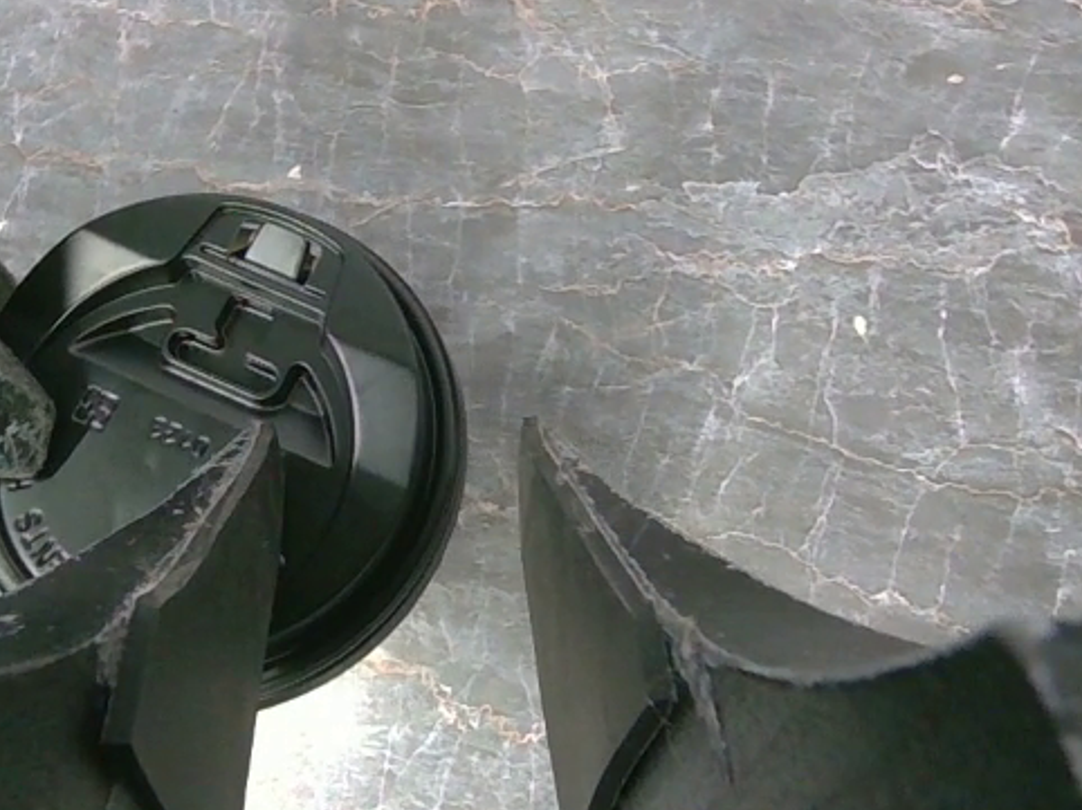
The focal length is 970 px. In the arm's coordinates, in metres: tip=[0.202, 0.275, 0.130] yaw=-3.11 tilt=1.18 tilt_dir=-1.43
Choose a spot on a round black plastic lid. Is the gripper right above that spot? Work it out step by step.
Round black plastic lid: at (212, 315)
Where the gripper would land: (401, 450)
Offset right in the picture: about -0.032 m
Offset up in the picture: about 0.024 m
Picture right, in the arm's axes = (cos(yaw), sin(yaw)) = (cos(-3.11), sin(-3.11)) = (-1.000, -0.032)
Picture up, in the arm's axes = (-sin(yaw), cos(yaw)) = (0.032, -1.000)
Move = offset right * picture right + offset up * picture up = -0.032 * (-1.000, -0.032) + 0.024 * (0.032, -1.000) = (0.033, -0.023) m
Target = tip + move = (0.202, 0.275) + (0.033, -0.023) = (0.235, 0.252) m
Length of the move = sqrt(0.033^2 + (-0.023)^2) = 0.040 m
Lined up (within 0.02 m)? 0.040 >= 0.02, so no
